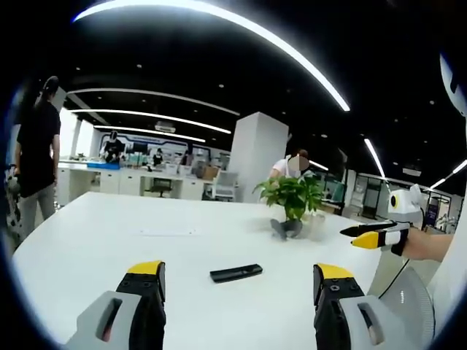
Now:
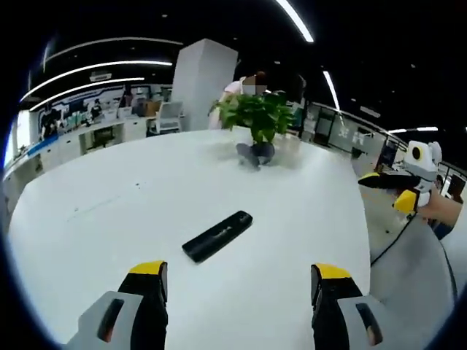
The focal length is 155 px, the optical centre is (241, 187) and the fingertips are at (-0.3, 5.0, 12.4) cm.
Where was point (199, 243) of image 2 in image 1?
[222, 274]
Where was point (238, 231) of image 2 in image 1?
[250, 274]
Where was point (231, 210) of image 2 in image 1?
[251, 263]
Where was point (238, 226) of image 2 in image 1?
[251, 272]
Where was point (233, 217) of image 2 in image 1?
[249, 266]
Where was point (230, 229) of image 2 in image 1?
[245, 272]
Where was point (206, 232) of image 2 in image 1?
[228, 269]
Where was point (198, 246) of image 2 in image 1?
[220, 275]
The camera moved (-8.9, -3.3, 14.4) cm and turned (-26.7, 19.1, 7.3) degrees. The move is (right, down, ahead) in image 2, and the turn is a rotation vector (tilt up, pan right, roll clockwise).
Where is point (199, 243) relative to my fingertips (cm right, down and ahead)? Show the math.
In image 1: (222, 274)
Lens distortion: too large to triangulate
Depth ≈ 23.5 cm
Right of the camera ≈ -6.9 cm
Down from the camera ≈ 9.2 cm
Offset = (right, down, depth) − fingertips = (-6.9, 9.2, 23.5) − (-0.3, 5.0, 12.4) = (-6.6, 4.2, 11.1) cm
If I closed now, would that point be between the fingertips? no
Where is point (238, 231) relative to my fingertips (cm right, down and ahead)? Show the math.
In image 1: (250, 274)
Lens distortion: too large to triangulate
Depth ≈ 28.1 cm
Right of the camera = (x − centre x) × depth / focal length = (238 − 241) × 28.1 / 155 = -0.5 cm
Down from the camera = (y − centre y) × depth / focal length = (231 − 187) × 28.1 / 155 = 8.0 cm
Offset = (right, down, depth) − fingertips = (-0.5, 8.0, 28.1) − (-0.3, 5.0, 12.4) = (-0.2, 3.0, 15.7) cm
If I closed now, would that point be between the fingertips? no
